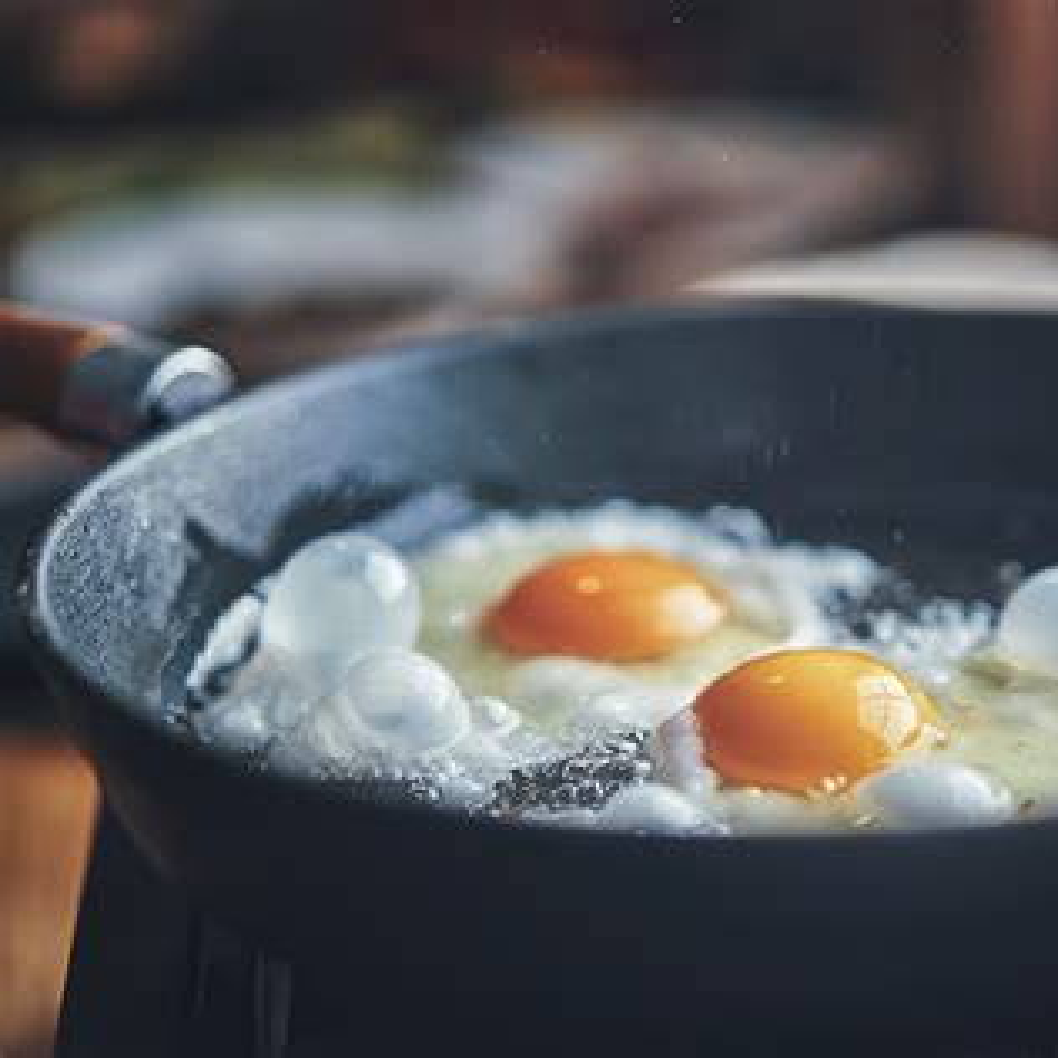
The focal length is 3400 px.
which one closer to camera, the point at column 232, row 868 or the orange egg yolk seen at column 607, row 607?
The point at column 232, row 868.

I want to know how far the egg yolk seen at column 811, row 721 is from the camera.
54.1 centimetres from the camera.

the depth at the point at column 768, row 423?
Looks like 65.9 centimetres.

